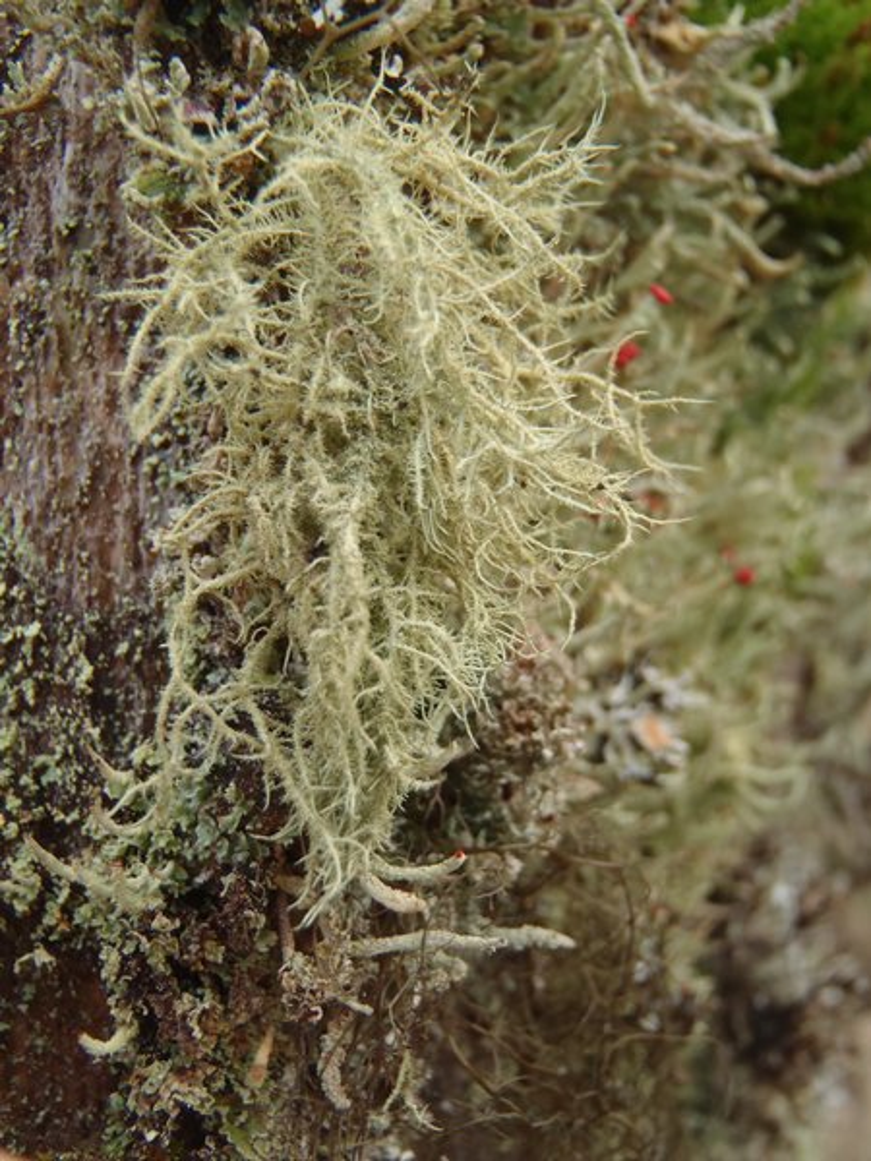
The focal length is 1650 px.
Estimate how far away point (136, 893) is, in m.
0.117
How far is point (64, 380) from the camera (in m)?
0.121
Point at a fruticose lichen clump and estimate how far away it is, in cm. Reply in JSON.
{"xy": [366, 449], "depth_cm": 11.4}
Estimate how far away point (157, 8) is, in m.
0.117
